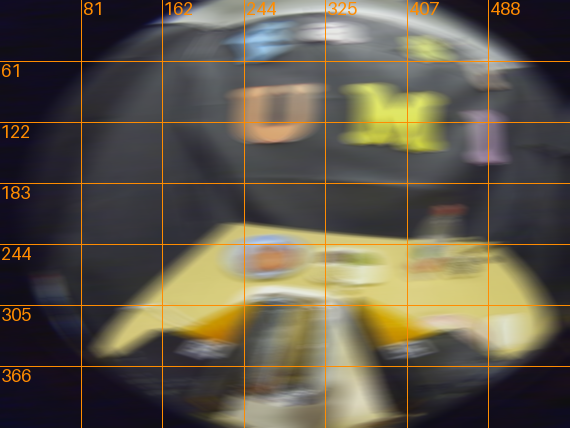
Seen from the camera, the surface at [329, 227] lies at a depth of 78.1 cm.
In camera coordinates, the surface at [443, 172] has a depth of 57.1 cm.
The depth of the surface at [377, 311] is 10.4 cm.
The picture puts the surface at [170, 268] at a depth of 72.4 cm.
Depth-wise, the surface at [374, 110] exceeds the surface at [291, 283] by 15.5 cm.
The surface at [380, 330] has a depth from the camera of 8.0 cm.
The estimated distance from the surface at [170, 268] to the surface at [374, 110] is 115.0 cm.
